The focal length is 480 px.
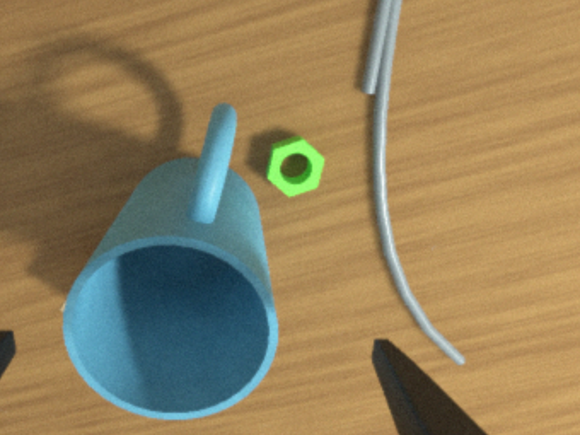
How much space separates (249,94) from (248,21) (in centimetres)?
3.4

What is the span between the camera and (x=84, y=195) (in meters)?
0.25

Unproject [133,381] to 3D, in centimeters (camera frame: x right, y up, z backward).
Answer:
(-6.0, -6.3, -17.6)

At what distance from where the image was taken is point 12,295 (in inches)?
10.29

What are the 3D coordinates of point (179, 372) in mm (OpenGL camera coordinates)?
(-45, -63, -190)

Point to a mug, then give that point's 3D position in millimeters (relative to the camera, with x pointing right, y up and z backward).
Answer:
(178,299), at (-58, -43, -243)

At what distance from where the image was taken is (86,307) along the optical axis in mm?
169

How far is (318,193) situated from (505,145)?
100 millimetres

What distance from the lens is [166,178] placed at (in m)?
0.21

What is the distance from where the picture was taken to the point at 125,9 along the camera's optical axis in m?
0.22

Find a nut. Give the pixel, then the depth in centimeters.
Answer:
(301, 179), 25.0 centimeters

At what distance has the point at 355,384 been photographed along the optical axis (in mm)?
309

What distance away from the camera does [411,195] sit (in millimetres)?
269

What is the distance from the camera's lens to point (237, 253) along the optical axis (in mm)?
155

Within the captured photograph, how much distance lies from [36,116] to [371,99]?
169mm
